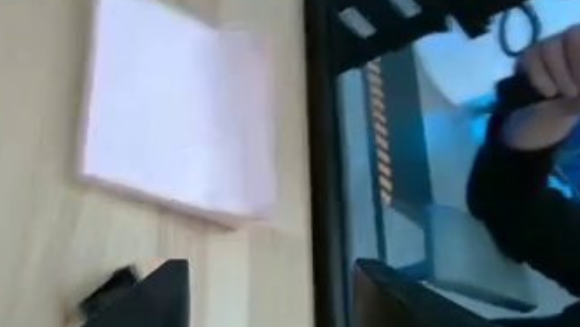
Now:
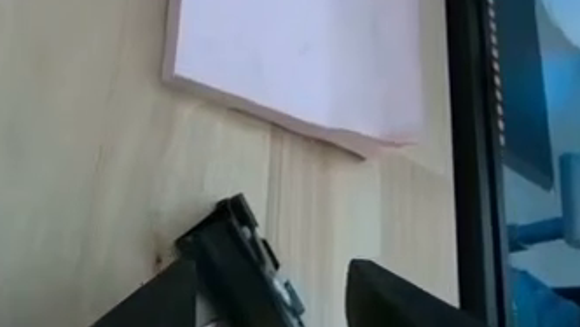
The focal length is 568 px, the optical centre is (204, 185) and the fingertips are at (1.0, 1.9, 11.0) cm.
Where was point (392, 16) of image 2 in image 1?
[254, 118]
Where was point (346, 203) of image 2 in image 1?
[220, 267]
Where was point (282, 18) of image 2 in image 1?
[167, 123]
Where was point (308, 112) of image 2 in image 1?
[188, 196]
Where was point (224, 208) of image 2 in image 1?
[118, 278]
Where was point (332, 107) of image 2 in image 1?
[207, 190]
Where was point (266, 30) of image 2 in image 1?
[154, 133]
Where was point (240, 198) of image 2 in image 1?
[131, 268]
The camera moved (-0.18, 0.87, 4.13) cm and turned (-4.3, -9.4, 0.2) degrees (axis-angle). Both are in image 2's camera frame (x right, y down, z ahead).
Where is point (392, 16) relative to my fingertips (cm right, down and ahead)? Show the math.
Same point in image 1: (254, 118)
Lens distortion: small
With the camera's turn undone = (254, 118) rotated by (4.3, 9.4, -0.2) degrees = (351, 71)
Disparity in y = 71 - 16 = 55 px
Pixels from centre = 71 - 185 = -114 px
Depth = (focal length * move down - pixels from centre * move ahead) / disparity = (568 * 0.87 - (-114) * 4.13) / 55 = (494.16 - (-470.82)) / 55 = 964.98 / 55 = 17.5 cm
Right of the camera = (x - centre x) * depth / focal length = (392 - 204) * 17.5 / 568 = 5.8 cm
Down from the camera = (y - centre y) * depth / focal length = (16 - 185) * 17.5 / 568 = -5.2 cm
Offset = (right, down, depth) - fingertips = (5.8, -5.2, 17.5) - (1.0, 1.9, 11.0) = (4.8, -7.1, 6.5) cm
Between the fingers? no
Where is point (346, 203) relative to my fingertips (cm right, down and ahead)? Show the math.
Same point in image 1: (220, 267)
Lens distortion: small
With the camera's turn undone = (220, 267) rotated by (4.3, 9.4, -0.2) degrees = (314, 225)
Disparity in x = 314 - 346 = -32 px
Pixels from centre = 314 - 204 = 110 px
Depth = (focal length * move right - pixels from centre * move ahead) / disparity = (568 * (-0.18) - 110 * 4.13) / (-32) = (-102.24 - 454.3) / (-32) = -556.54 / (-32) = 17.4 cm
Right of the camera = (x - centre x) * depth / focal length = (346 - 204) * 17.4 / 568 = 4.3 cm
Down from the camera = (y - centre y) * depth / focal length = (203 - 185) * 17.4 / 568 = 0.6 cm
Offset = (right, down, depth) - fingertips = (4.3, 0.6, 17.4) - (1.0, 1.9, 11.0) = (3.3, -1.3, 6.4) cm
Between the fingers? no
